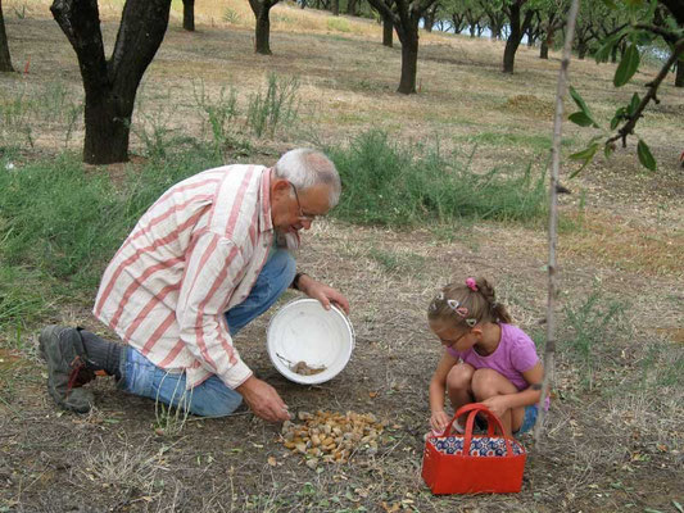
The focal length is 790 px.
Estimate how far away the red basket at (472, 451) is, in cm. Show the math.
Endpoints: (423, 451), (526, 451)
Actual size ≈ 30.5 cm
Apparent size = 526 − 423 = 103 px
Distance from the camera = focal length × actual size / apparent size = 790 × 30.5 / 103 = 233.9 cm
